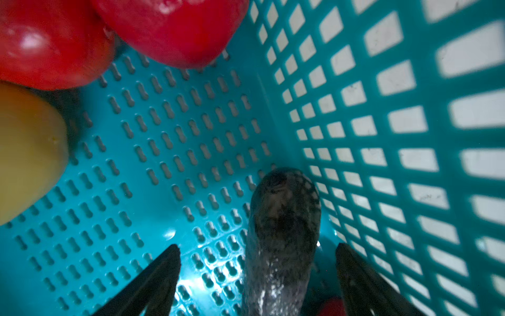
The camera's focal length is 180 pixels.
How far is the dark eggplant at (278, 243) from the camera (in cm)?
8.9
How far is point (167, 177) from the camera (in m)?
0.114
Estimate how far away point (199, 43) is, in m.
0.069
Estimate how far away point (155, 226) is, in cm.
11.7
